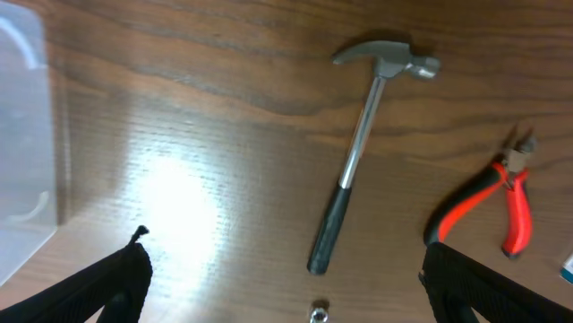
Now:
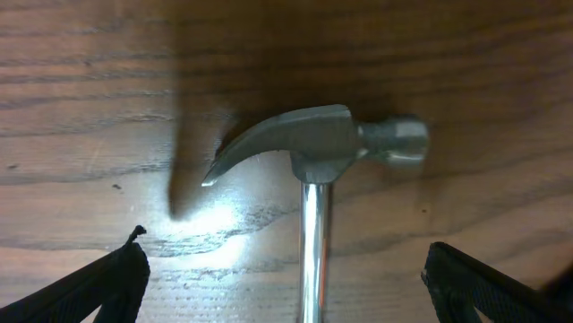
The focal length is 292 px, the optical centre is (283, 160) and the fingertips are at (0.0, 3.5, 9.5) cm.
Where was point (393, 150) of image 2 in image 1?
[423, 67]
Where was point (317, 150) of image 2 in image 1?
[390, 58]
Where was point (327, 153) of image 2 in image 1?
[393, 61]
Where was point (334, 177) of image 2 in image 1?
[394, 74]
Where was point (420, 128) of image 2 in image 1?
[436, 62]
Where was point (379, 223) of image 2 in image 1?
[399, 118]
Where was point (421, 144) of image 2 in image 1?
[435, 69]
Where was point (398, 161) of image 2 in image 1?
[423, 75]
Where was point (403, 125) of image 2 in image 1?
[429, 59]
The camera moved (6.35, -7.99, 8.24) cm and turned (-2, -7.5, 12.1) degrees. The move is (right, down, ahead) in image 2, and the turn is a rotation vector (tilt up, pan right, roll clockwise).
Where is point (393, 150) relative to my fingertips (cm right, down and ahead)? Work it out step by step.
In image 1: (423, 67)
Lens distortion: small
Corrected for the turn = (423, 67) rotated by (2, 7.5, -12.1) degrees = (449, 14)
Disparity in y = 14 - 150 = -136 px
Pixels from centre = 14 - 160 = -146 px
Depth = (focal length * move down - pixels from centre * move ahead) / disparity = (292 * (-7.99) - (-146) * 8.24) / (-136) = (-2333.08 - (-1203.04)) / (-136) = -1130.04 / (-136) = 8.3 cm
Right of the camera = (x - centre x) * depth / focal length = (393 - 283) * 8.3 / 292 = 3.1 cm
Down from the camera = (y - centre y) * depth / focal length = (150 - 160) * 8.3 / 292 = -0.3 cm
Offset = (right, down, depth) - fingertips = (3.1, -0.3, 8.3) - (0.0, 3.5, 9.5) = (3.1, -3.8, -1.2) cm
Between the fingers? no
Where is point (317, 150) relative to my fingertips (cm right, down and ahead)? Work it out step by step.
In image 1: (390, 58)
Lens distortion: small
Corrected for the turn = (390, 58) rotated by (2, 7.5, -12.1) degrees = (410, 15)
Disparity in y = 15 - 150 = -135 px
Pixels from centre = 15 - 160 = -145 px
Depth = (focal length * move down - pixels from centre * move ahead) / disparity = (292 * (-7.99) - (-145) * 8.24) / (-135) = (-2333.08 - (-1194.8)) / (-135) = -1138.28 / (-135) = 8.4 cm
Right of the camera = (x - centre x) * depth / focal length = (317 - 283) * 8.4 / 292 = 1.0 cm
Down from the camera = (y - centre y) * depth / focal length = (150 - 160) * 8.4 / 292 = -0.3 cm
Offset = (right, down, depth) - fingertips = (1.0, -0.3, 8.4) - (0.0, 3.5, 9.5) = (1.0, -3.8, -1.1) cm
Between the fingers? no
